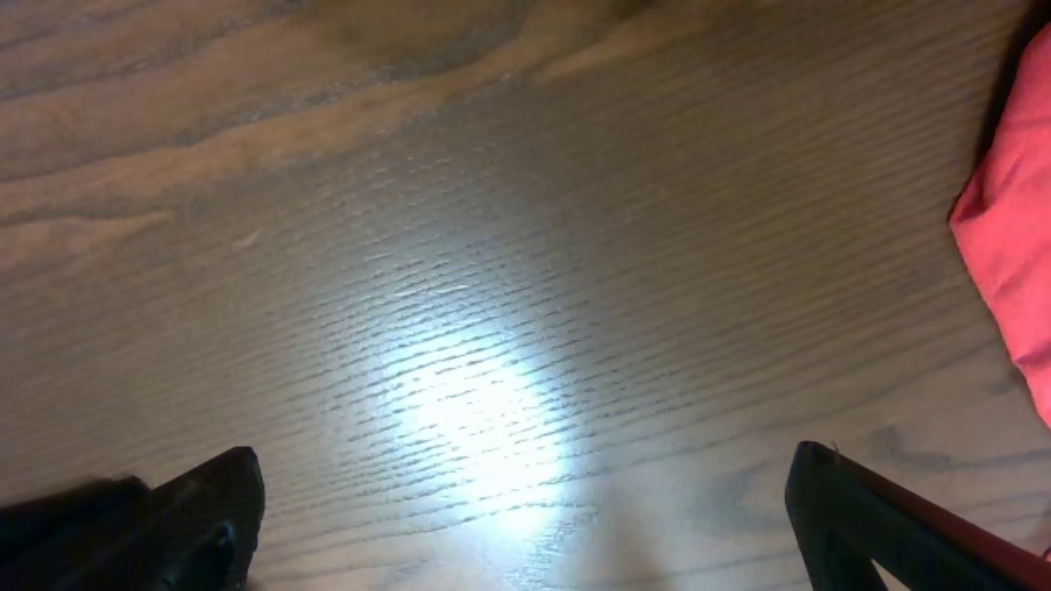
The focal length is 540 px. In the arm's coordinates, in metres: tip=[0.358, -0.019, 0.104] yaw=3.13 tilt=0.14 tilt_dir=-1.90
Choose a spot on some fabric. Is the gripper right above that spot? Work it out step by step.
Fabric: at (1002, 212)
Going straight down, the gripper lands at: (509, 295)
Error right in the picture ~ 0.181 m
Error up in the picture ~ 0.033 m
Picture right, in the arm's axes = (cos(yaw), sin(yaw)) = (cos(3.13), sin(3.13)) = (-1.000, 0.012)
Picture up, in the arm's axes = (-sin(yaw), cos(yaw)) = (-0.012, -1.000)
Move = error right * picture right + error up * picture up = 0.181 * (-1.000, 0.012) + 0.033 * (-0.012, -1.000) = (-0.181, -0.031) m
Goal = tip + move = (0.358, -0.019) + (-0.181, -0.031) = (0.177, -0.050) m
Length of the move = sqrt((-0.181)**2 + (-0.031)**2) = 0.184 m
Lined up (within 0.02 m)? 0.184 >= 0.02, so no
